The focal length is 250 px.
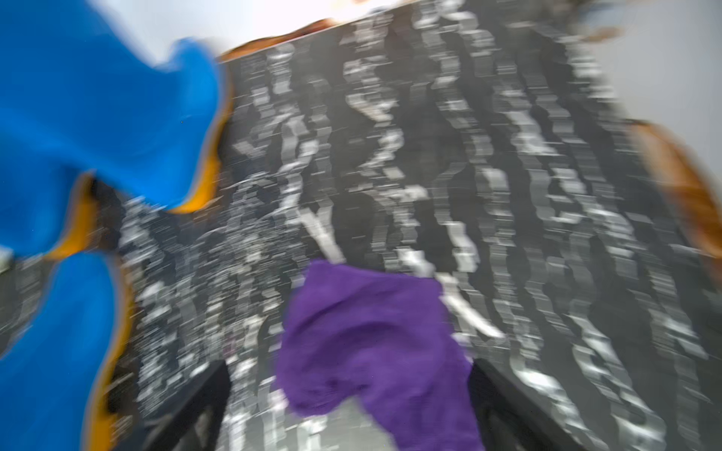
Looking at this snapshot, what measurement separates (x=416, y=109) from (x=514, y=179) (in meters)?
0.140

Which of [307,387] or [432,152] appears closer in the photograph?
[307,387]

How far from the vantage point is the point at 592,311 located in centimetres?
23.5

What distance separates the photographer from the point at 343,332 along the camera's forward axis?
0.238 metres

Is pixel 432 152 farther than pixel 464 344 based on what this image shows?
Yes

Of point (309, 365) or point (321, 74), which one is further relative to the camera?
point (321, 74)

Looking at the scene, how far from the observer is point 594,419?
21.4 cm

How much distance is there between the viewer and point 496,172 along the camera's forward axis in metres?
0.284

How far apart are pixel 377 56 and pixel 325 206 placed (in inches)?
8.52

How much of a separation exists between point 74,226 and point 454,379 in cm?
48.0

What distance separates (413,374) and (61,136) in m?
0.323

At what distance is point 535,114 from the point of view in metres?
0.296

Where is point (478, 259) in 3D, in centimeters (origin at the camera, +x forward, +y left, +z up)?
(26.2, -13.3, -3.0)

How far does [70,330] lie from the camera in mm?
285

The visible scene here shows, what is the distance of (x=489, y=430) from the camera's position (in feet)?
0.273

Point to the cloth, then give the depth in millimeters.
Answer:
(371, 339), 220 millimeters

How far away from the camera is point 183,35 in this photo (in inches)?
15.21

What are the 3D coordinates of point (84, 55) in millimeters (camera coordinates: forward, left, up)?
(201, 212, 129)
